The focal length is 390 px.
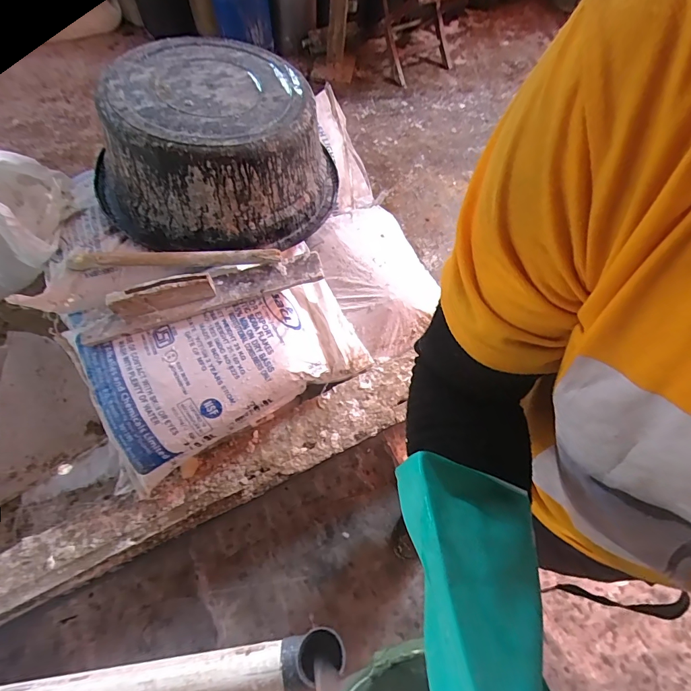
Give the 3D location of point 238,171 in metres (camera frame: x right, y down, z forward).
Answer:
(-0.242, -0.392, 0.882)

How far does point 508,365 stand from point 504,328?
0.029 meters

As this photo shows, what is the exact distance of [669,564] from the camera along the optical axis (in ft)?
0.936

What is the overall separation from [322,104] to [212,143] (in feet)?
2.053

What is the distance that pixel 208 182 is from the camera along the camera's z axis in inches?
34.78

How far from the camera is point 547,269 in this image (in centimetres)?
19.2

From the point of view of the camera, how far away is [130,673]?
1.734ft

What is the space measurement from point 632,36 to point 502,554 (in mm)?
245

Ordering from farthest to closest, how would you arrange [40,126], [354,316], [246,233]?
1. [40,126]
2. [354,316]
3. [246,233]

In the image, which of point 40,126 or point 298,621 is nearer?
point 298,621

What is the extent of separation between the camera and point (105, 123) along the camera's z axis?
0.892 metres

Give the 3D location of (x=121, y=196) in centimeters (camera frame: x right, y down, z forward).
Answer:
(-57.4, -38.2, 100.5)

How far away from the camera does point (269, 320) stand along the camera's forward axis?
3.171ft

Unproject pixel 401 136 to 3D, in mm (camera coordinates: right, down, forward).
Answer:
(285, -1073, 2011)

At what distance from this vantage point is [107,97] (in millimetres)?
883

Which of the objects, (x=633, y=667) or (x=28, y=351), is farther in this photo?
(x=28, y=351)

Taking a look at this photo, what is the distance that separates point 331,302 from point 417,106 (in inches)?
59.98

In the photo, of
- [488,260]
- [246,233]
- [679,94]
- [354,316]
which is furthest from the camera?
[354,316]

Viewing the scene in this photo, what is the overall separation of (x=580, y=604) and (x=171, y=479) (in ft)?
3.816

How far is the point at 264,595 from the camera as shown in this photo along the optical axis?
1.083 m

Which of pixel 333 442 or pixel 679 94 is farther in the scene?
pixel 333 442

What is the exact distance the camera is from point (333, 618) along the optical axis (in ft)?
3.519

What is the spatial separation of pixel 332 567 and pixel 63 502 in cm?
84.9
